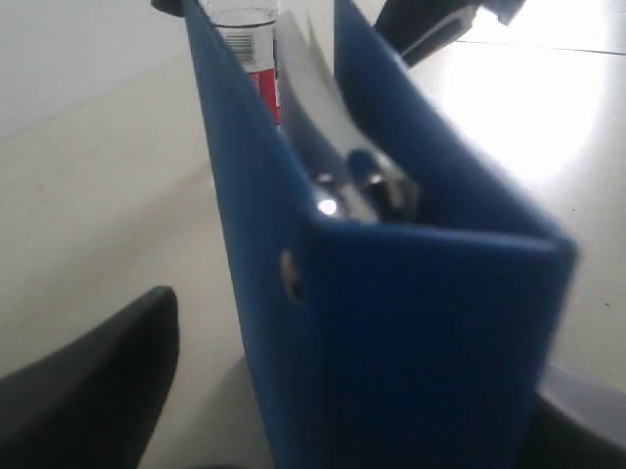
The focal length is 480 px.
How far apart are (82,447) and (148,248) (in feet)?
1.017

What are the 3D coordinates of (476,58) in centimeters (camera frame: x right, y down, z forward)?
(23.0, -21.5, 67.4)

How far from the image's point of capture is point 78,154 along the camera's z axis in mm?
498

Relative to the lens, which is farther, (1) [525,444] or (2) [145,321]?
(2) [145,321]

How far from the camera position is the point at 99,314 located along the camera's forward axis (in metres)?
0.312

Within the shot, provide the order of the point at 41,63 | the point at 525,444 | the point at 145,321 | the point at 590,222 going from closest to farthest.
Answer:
1. the point at 525,444
2. the point at 145,321
3. the point at 590,222
4. the point at 41,63

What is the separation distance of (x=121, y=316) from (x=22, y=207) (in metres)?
0.388

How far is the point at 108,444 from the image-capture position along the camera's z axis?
0.077 m

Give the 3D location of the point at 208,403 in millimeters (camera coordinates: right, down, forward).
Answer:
(-54, 100, 256)

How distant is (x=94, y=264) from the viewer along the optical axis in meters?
0.354

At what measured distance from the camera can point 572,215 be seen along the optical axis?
365 millimetres

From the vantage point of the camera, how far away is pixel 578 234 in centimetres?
34.7

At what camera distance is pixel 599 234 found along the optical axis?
13.57 inches

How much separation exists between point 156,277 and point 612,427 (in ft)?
1.025

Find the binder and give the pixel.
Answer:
[421,332]

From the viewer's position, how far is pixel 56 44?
53.4 cm

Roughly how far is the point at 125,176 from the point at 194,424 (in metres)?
0.278

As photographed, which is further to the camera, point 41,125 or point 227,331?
point 41,125
